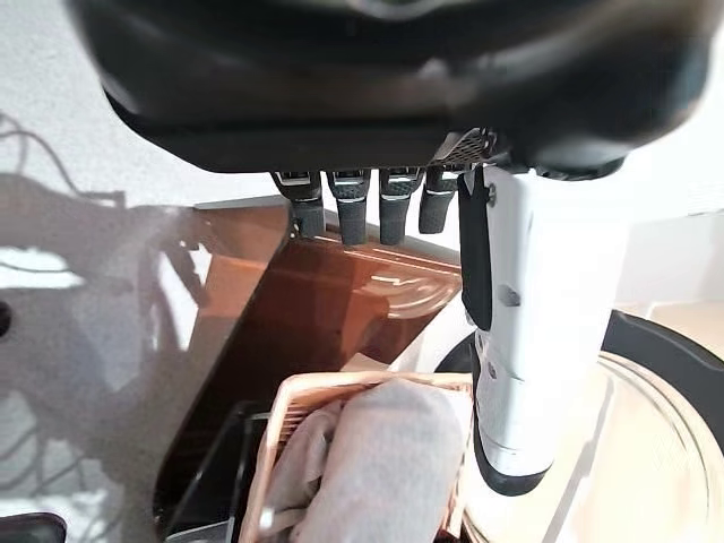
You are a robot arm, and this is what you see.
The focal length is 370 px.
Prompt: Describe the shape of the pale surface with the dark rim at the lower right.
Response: It has a rounded, curved edge and looks circular.

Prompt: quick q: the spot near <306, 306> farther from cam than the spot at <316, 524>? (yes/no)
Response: Yes

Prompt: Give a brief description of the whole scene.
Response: A black robotic hand with several dark fingers and a white part hangs over a basket holding a bundle of pale fabric. A glossy reddish-brown surface lies behind the basket, and a round, pale surface with a dark rim is at the right. Bright light and shadows fall across the grey area on the left.

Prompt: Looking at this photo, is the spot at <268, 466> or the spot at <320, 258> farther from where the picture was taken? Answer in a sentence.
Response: Ranking the spot at <268, 466> and the spot at <320, 258> by depth, the farther comes out as the spot at <320, 258>.

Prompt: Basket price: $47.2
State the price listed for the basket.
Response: $47.2

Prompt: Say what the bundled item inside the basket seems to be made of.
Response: Soft fabric

